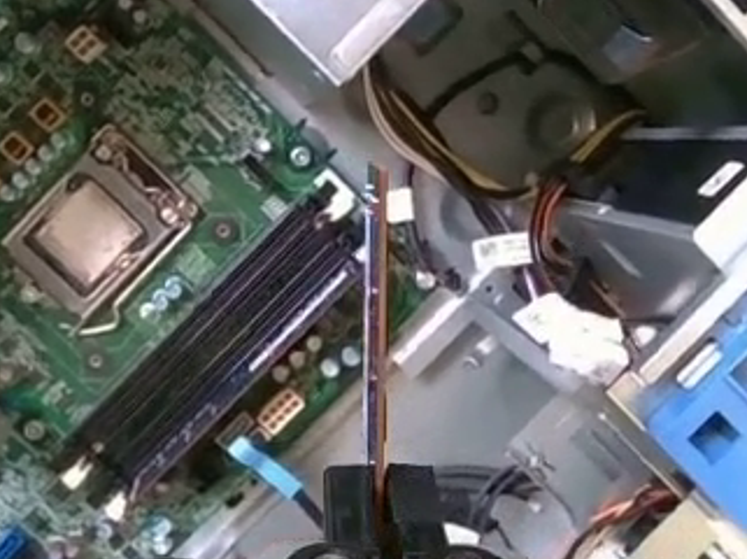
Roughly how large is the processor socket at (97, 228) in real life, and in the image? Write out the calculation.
Physical size ≈ 6.7 cm
Edge pixels: (41, 288), (157, 167)
Size in pixels = √((157 − 41)² + (288 − 167)²) = 168 px
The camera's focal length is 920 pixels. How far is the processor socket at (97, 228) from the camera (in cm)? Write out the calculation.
Distance from the camera = focal length × physical size / size in pixels = 920 × 6.7 / 168 = 36.7 cm
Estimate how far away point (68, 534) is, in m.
0.387
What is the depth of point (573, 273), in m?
0.374
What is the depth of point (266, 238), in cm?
37.0
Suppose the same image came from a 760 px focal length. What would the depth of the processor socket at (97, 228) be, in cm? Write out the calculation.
Distance from the camera = focal length × physical size / size in pixels = 760 × 6.7 / 168 = 30.3 cm
